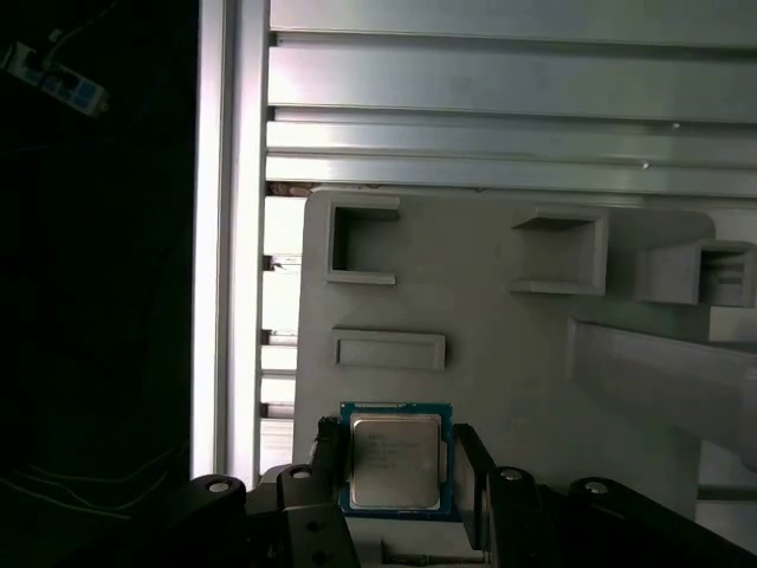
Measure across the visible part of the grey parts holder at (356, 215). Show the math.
True span ≈ 3.9 cm
Edge pixels: (359, 283), (364, 197)
Apparent span = √((364 − 359)² + (283 − 197)²) = 86 px
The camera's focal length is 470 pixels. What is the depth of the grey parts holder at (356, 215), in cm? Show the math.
Distance from the camera = focal length × true span ÷ apparent span = 470 × 3.9 ÷ 86 = 21.3 cm
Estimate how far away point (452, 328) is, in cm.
24.5
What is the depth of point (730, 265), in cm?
21.6
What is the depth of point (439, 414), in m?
0.16
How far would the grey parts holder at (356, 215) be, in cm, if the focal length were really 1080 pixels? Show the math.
Distance from the camera = focal length × true span ÷ apparent span = 1080 × 3.9 ÷ 86 = 49.0 cm
